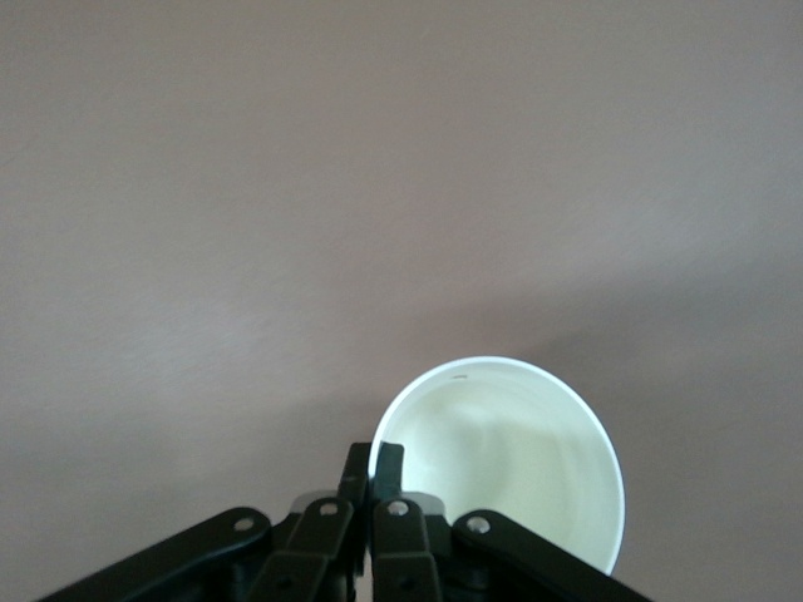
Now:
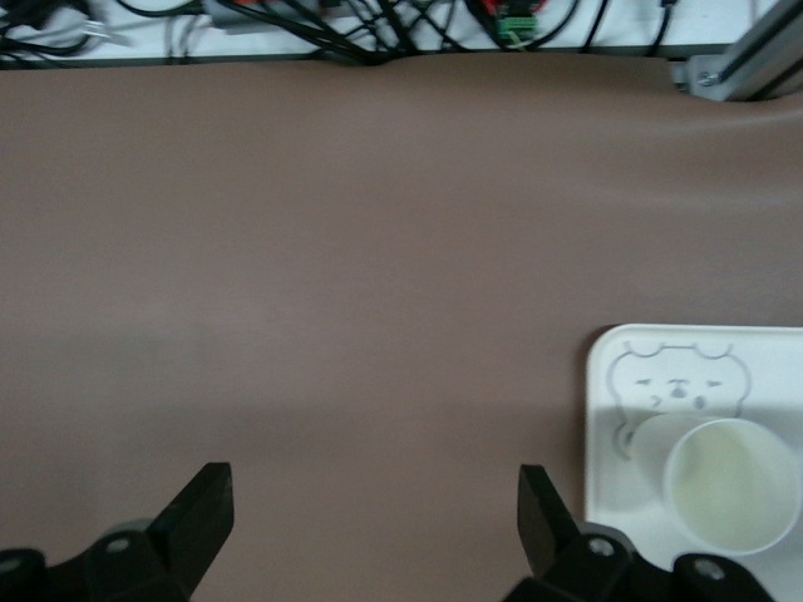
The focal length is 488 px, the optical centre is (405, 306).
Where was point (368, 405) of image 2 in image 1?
[548, 170]
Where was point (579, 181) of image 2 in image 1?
out of view
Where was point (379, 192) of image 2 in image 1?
out of view
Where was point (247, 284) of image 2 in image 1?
[324, 39]
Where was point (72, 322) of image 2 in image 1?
[57, 160]
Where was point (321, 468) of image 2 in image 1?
[503, 276]
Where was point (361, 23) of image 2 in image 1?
out of view
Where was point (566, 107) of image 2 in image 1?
out of view
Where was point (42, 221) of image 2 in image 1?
out of view
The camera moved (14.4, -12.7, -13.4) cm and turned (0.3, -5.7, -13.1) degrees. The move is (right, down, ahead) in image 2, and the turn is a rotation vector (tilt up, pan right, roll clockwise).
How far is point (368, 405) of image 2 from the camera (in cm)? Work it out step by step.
In image 1: (548, 170)
Lens distortion: small
Corrected for the turn = (548, 170) rotated by (-0.3, 5.7, 13.1) degrees = (630, 211)
Disparity in x = 630 − 368 = 262 px
Pixels from centre = 630 − 405 = 225 px
Depth = (focal length × move right − pixels from centre × move ahead) ÷ disparity = (488 × 14.4 − 225 × (-13.4)) ÷ 262 = (7027.2 − (-3015)) ÷ 262 = 10042.2 ÷ 262 = 38.3 cm
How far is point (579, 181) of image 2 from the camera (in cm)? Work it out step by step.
In image 1: out of view, so can't triangulate
Estimated depth ≈ 37.9 cm
